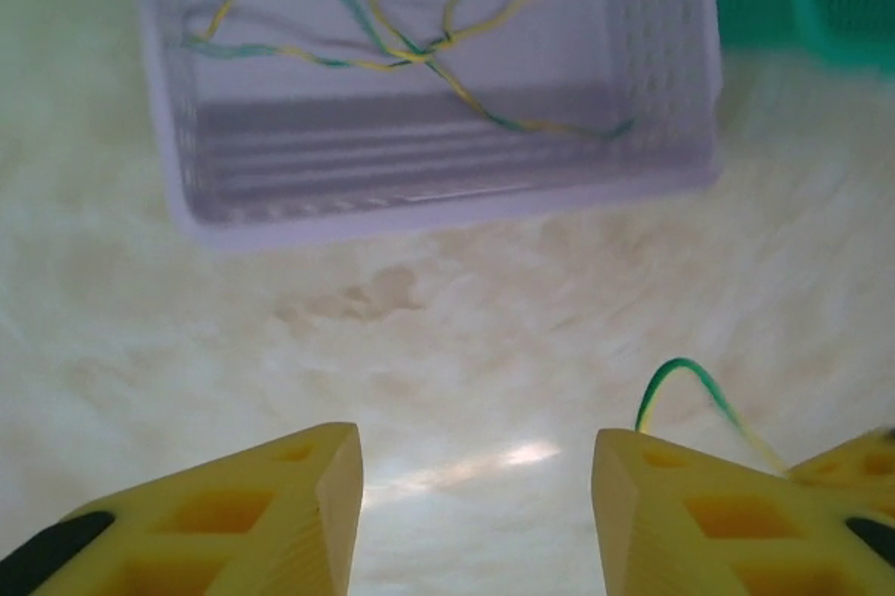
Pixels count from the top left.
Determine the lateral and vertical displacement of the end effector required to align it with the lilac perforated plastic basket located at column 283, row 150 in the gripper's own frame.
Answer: left by 0.099 meters, then down by 0.020 meters
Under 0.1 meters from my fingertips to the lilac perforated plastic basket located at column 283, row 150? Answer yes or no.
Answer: no
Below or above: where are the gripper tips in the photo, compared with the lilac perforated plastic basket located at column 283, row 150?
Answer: below
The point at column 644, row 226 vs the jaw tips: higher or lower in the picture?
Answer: higher
